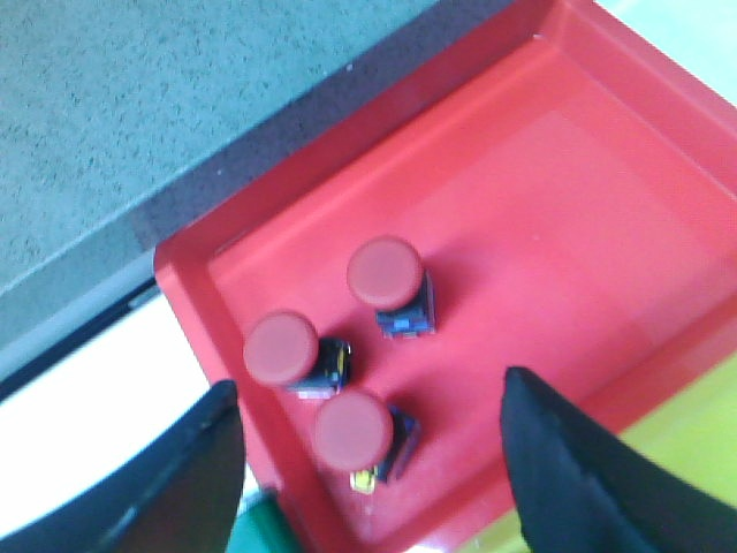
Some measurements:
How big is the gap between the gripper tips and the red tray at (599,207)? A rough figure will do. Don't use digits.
twenty-seven centimetres
